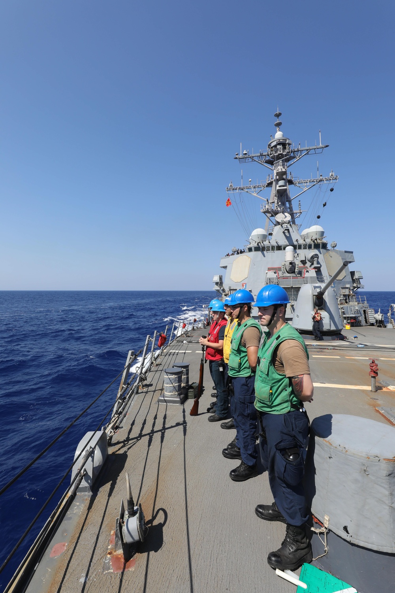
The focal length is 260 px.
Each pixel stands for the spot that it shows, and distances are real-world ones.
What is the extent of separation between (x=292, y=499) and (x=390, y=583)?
0.72m

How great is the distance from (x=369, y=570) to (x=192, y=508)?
4.85 ft

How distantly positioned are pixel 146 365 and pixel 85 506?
5378 millimetres

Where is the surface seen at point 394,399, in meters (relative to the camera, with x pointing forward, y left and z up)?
(5.25, -3.92, -2.05)

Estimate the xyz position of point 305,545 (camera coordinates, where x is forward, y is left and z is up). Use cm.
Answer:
(205, -84, -193)

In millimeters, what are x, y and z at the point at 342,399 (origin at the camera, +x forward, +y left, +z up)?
(5285, -2905, -2067)

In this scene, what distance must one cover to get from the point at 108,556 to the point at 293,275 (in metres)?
14.7

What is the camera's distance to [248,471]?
3.05m

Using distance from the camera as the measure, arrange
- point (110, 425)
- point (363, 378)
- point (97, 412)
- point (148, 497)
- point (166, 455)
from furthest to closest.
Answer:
point (97, 412) → point (363, 378) → point (110, 425) → point (166, 455) → point (148, 497)

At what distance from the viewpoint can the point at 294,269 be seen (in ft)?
45.5

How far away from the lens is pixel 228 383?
3.91 metres

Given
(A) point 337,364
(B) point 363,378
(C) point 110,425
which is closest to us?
(C) point 110,425

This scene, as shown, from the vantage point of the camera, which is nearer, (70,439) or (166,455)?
(166,455)

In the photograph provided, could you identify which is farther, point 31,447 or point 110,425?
point 31,447

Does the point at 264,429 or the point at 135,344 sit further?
the point at 135,344

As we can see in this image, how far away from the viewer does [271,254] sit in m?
16.7

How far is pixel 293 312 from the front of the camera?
1318 cm

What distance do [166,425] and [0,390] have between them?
11.2 meters

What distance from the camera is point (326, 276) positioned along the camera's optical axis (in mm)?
15391

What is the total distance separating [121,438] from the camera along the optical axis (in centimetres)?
398

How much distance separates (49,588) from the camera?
74.5 inches

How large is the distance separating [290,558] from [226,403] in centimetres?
261

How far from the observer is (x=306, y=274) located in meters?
14.7
